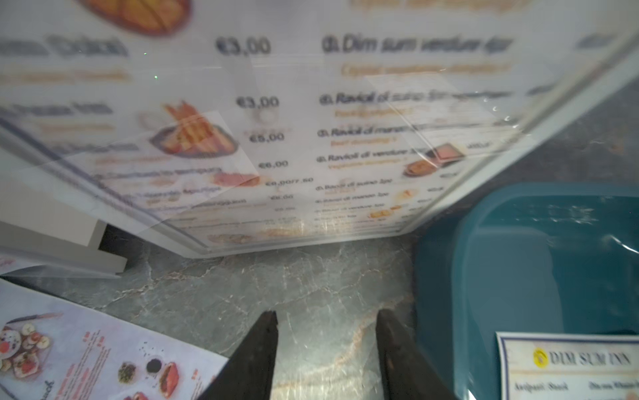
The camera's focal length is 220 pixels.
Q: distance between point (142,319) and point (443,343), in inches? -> About 7.7in, straight-line.
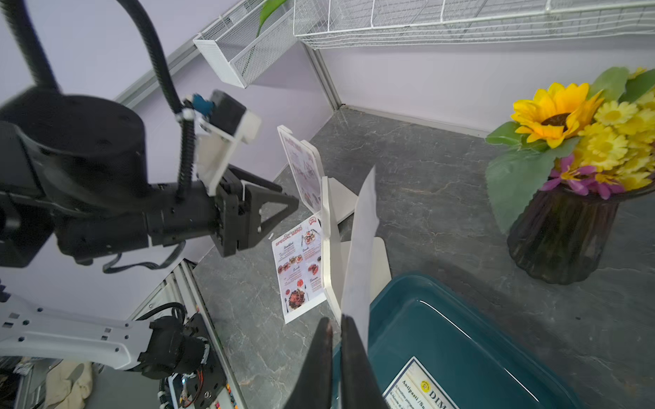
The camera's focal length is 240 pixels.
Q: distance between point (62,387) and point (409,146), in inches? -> About 42.9in, straight-line.
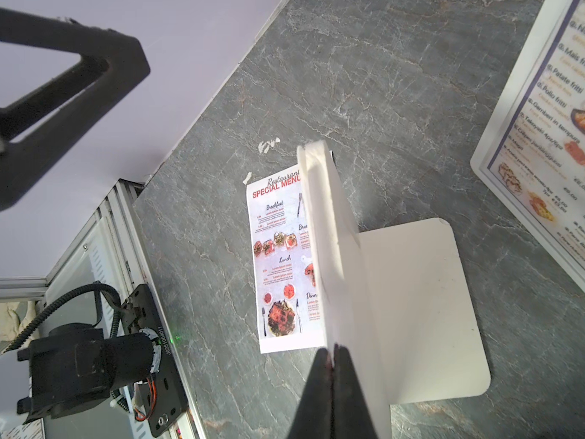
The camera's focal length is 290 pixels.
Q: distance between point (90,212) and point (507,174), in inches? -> About 27.4in, straight-line.
